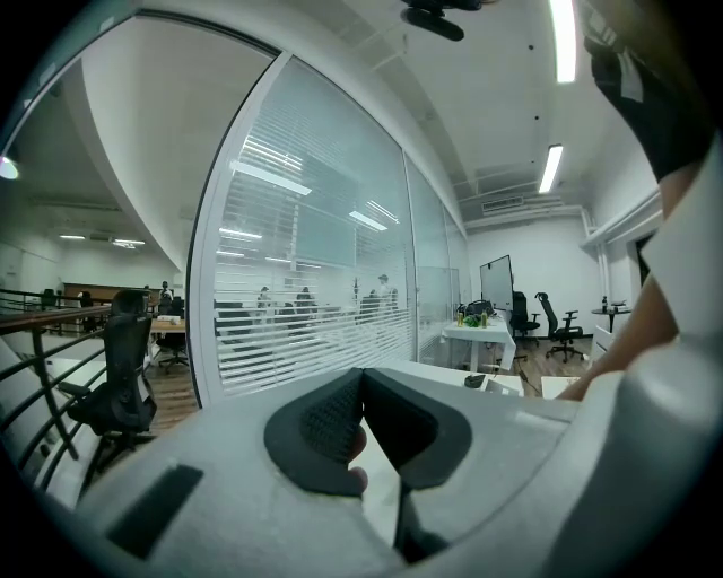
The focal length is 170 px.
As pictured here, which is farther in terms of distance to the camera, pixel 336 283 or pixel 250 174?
pixel 336 283

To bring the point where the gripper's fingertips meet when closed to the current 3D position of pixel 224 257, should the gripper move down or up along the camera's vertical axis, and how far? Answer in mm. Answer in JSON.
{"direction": "up", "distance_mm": 126}

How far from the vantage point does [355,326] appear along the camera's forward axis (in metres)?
0.705

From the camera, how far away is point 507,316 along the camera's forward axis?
2.892 meters

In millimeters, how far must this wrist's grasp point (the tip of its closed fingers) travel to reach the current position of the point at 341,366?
587

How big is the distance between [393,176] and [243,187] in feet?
3.195

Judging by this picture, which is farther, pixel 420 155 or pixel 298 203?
pixel 420 155

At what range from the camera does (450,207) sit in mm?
2401

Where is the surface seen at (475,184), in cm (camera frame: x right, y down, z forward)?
(231.4, -209.4, 283.3)

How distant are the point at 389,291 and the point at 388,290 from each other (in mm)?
14

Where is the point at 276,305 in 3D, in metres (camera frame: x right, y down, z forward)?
(-0.254, 0.057, 0.471)

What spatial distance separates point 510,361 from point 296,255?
5.797 ft

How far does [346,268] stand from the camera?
0.689 m

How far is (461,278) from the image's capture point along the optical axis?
2.614 m

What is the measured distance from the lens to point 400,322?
3.198ft

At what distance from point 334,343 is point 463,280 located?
291.8cm

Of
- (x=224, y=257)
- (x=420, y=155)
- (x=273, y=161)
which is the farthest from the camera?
(x=420, y=155)

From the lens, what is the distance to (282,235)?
49.6 cm

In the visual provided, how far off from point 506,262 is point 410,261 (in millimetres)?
2272

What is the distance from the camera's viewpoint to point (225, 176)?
0.340 metres

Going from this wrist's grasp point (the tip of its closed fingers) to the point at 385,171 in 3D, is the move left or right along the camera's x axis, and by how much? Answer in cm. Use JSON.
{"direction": "right", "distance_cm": 14.2}

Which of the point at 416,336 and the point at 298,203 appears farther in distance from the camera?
the point at 416,336

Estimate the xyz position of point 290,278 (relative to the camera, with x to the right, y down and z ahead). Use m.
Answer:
(-0.224, -0.025, 0.512)

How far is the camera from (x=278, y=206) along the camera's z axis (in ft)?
1.580

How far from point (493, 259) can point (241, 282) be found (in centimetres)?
460.8

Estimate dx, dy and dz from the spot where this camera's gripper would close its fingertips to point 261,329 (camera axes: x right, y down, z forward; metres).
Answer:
(-0.290, 0.067, 0.321)

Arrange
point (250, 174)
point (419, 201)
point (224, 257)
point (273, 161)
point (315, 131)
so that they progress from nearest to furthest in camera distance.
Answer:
point (224, 257), point (250, 174), point (273, 161), point (315, 131), point (419, 201)
